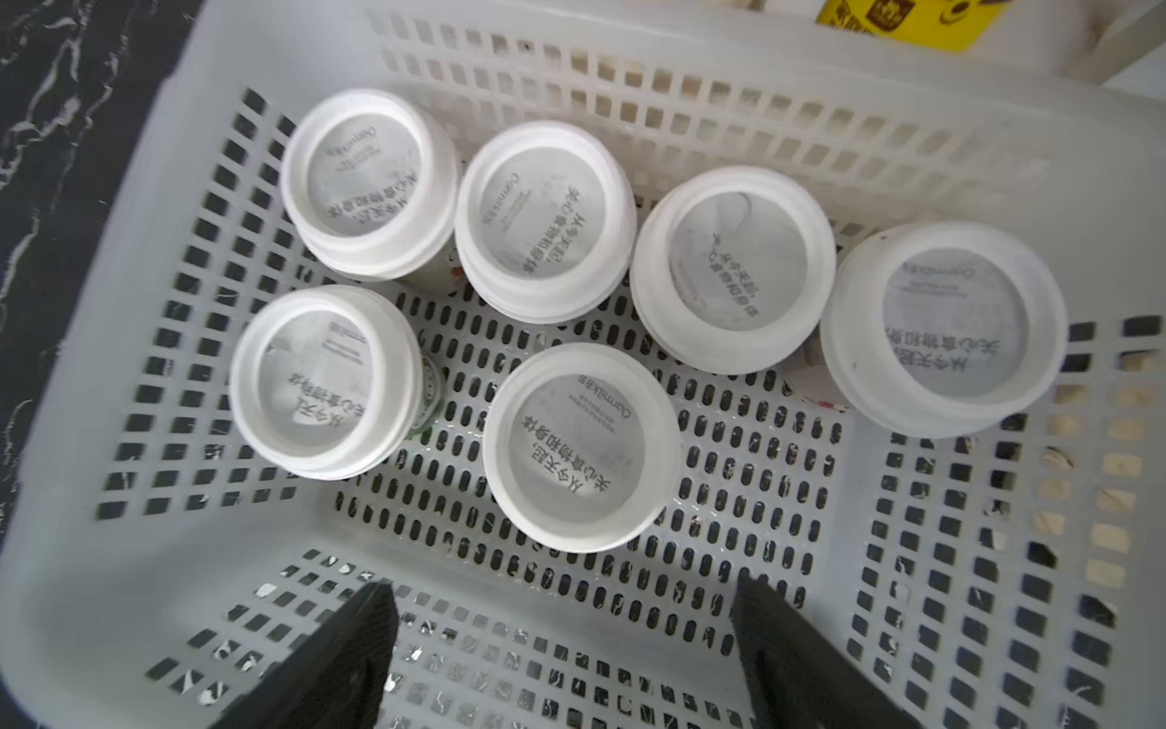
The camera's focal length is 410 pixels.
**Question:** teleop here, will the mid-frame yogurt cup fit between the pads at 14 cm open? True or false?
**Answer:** true

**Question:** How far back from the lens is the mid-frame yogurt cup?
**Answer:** 15.1 cm

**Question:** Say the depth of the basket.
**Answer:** 15.2 cm

